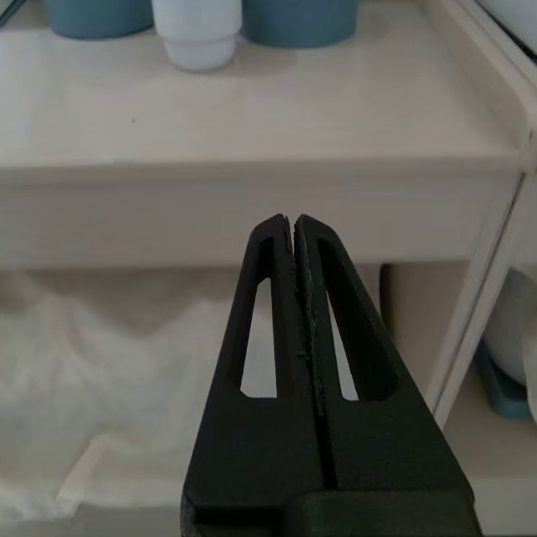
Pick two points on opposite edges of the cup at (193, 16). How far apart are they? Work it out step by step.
True size ≈ 7.1 cm
Edges: (153, 16), (241, 16)
Size in the image = 241 - 153 = 88 px
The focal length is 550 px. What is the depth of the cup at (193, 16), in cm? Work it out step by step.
Depth = focal length * true size / size in the image = 550 * 7.1 / 88 = 44.4 cm
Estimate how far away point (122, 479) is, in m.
0.701
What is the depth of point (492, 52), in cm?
41.4
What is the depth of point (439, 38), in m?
0.505
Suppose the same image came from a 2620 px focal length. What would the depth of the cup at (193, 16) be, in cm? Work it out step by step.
Depth = focal length * true size / size in the image = 2620 * 7.1 / 88 = 211.4 cm
